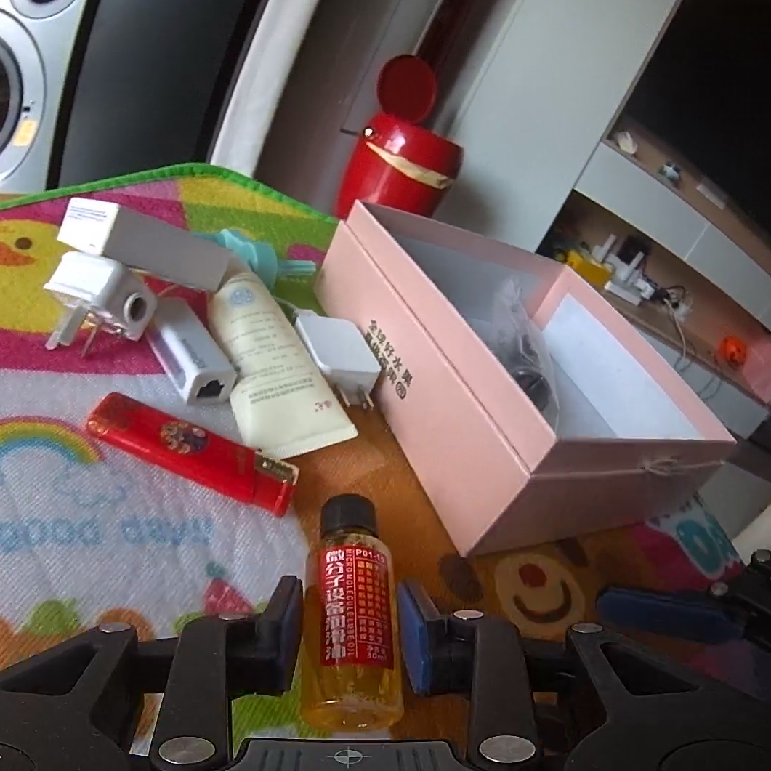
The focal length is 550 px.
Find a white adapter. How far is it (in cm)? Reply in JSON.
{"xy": [192, 360], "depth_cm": 21.5}
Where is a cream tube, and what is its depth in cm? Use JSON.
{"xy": [272, 360], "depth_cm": 23.5}
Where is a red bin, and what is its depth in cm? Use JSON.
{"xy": [403, 156], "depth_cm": 108.1}
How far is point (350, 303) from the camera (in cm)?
29.3
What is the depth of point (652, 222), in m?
1.596
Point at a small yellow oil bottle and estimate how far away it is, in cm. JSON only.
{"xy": [350, 621], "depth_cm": 12.7}
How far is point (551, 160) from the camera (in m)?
1.442
